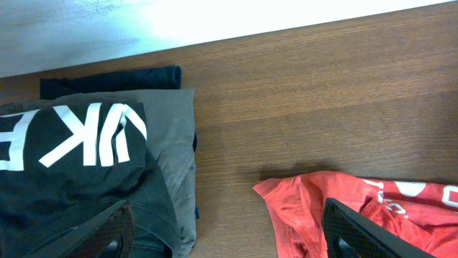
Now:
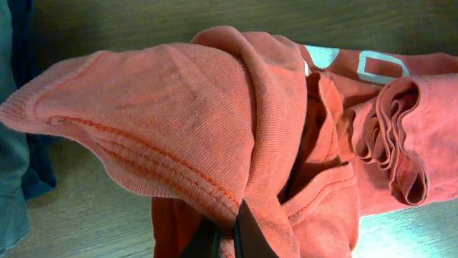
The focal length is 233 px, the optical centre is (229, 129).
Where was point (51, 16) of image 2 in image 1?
[198, 151]
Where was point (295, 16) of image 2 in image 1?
[339, 156]
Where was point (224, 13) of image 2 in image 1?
[293, 153]
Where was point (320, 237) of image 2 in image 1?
out of view
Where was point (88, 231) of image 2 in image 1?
out of view
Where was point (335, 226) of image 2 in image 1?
out of view
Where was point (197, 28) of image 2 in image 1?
[276, 161]
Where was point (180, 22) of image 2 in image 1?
[267, 157]
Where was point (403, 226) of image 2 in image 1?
out of view
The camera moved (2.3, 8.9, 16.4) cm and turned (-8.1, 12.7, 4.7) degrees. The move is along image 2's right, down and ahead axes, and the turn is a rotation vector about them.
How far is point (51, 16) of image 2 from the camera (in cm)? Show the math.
Same point in image 1: (198, 151)
Lens distortion: small
With the camera's turn undone = (198, 151) rotated by (8.1, -12.7, -4.7) degrees = (144, 123)
Shift in y = 123 − 16 = 107 px
Pixels from centre = 123 − 129 = -6 px
Depth = (focal length × move down − pixels from centre × move ahead) ÷ shift = (233 × 8.9 − (-6) × 16.4) ÷ 107 = (2073.7 − (-98.4)) ÷ 107 = 2172.1 ÷ 107 = 20.3 cm
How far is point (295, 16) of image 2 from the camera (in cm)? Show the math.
Same point in image 1: (339, 156)
Lens distortion: small
With the camera's turn undone = (339, 156) rotated by (8.1, -12.7, -4.7) degrees = (281, 116)
Shift in y = 116 − 16 = 100 px
Pixels from centre = 116 − 129 = -13 px
Depth = (focal length × move down − pixels from centre × move ahead) ÷ shift = (233 × 8.9 − (-13) × 16.4) ÷ 100 = (2073.7 − (-213.2)) ÷ 100 = 2286.9 ÷ 100 = 22.9 cm
